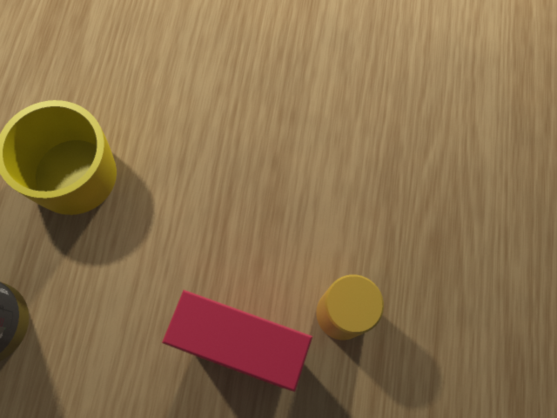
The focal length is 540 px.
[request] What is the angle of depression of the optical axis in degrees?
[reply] roughly 72°
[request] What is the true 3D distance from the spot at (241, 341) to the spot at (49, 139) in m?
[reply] roughly 0.223 m
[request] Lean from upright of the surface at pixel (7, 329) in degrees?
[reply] roughly 0°
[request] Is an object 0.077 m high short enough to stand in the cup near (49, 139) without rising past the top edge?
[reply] no
